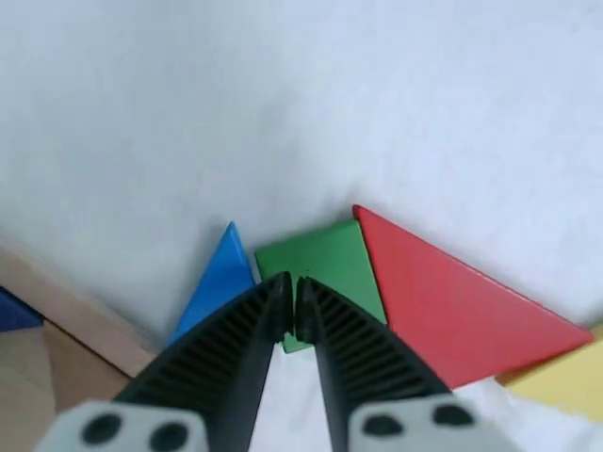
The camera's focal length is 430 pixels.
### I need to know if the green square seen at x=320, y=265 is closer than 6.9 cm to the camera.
No

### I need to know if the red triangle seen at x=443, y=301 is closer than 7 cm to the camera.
No

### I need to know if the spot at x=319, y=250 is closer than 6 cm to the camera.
No

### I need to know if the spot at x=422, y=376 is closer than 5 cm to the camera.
No

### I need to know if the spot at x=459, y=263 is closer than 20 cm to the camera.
Yes

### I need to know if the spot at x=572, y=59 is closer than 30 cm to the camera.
Yes

